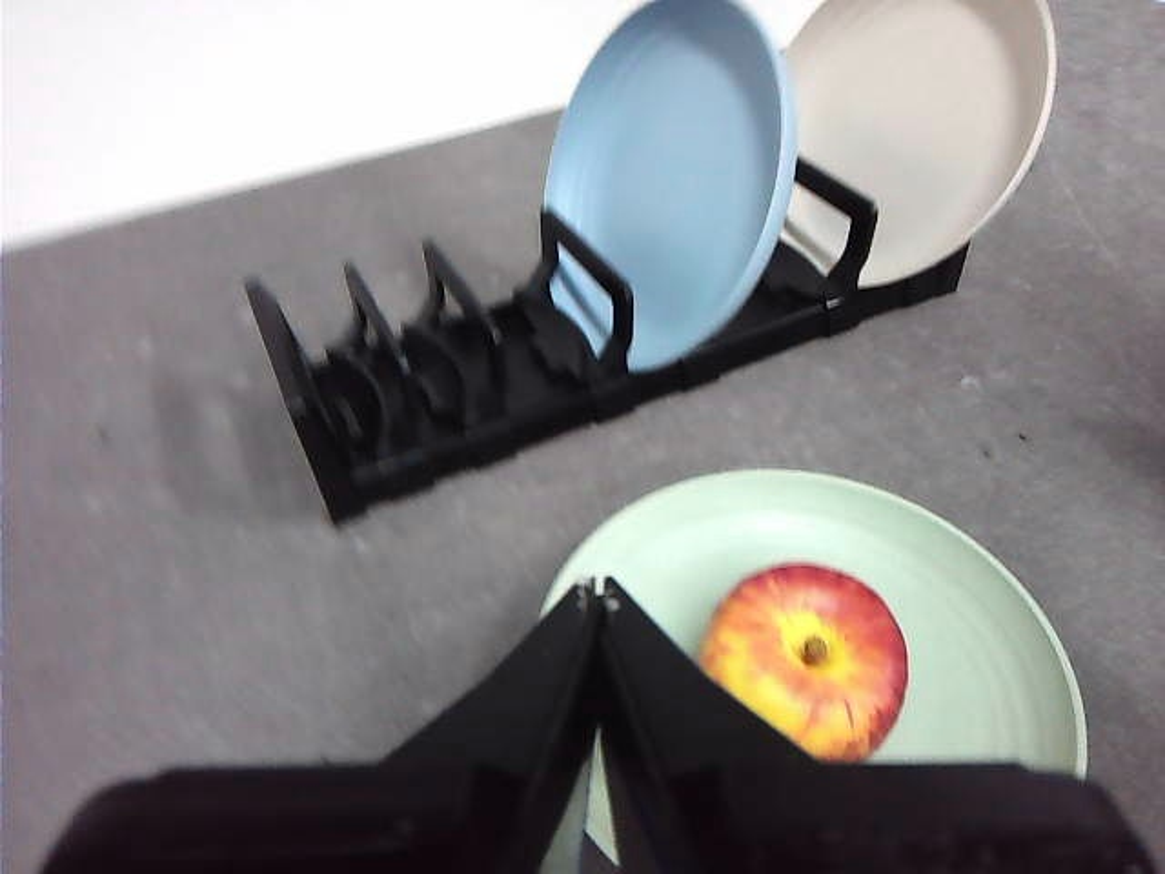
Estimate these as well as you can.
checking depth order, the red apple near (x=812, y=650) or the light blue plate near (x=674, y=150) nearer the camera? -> red apple
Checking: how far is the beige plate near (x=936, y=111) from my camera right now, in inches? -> 19.9
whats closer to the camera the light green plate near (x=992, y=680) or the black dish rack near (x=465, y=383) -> light green plate
